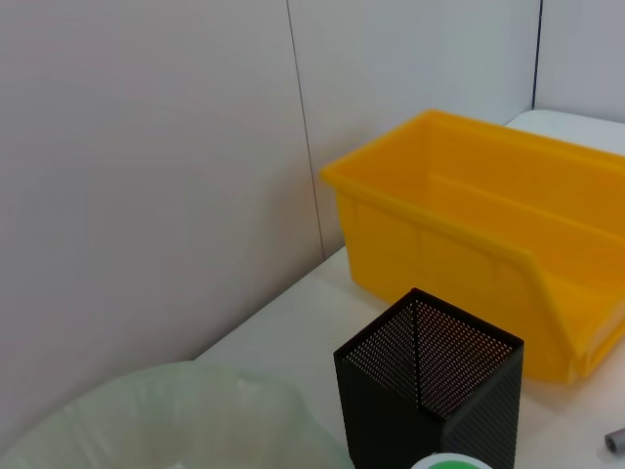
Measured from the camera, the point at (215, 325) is 508 mm away.
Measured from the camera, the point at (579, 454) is 367 mm away.
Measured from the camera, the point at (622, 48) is 677 mm away.
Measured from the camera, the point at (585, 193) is 441 mm away.
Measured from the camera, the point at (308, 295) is 523 mm away.
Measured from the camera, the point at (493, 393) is 296 mm away.
